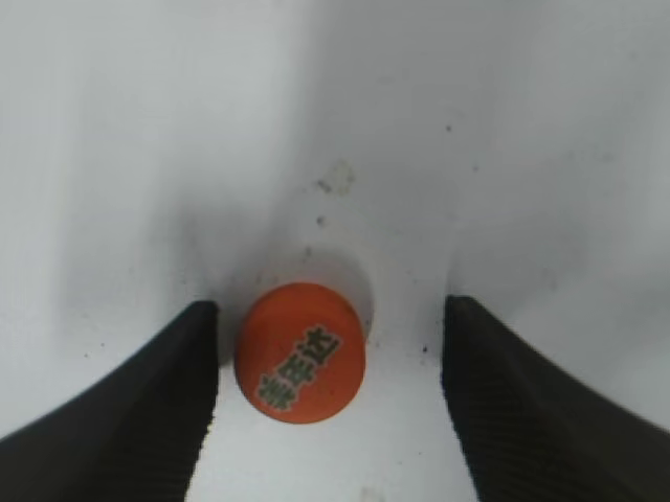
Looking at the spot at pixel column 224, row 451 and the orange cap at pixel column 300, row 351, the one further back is the spot at pixel column 224, row 451.
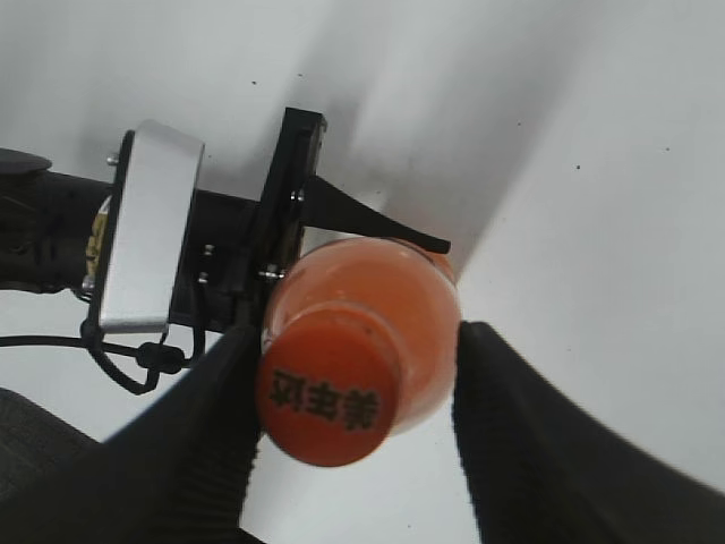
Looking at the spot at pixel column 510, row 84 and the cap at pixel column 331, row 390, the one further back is the spot at pixel column 510, row 84.
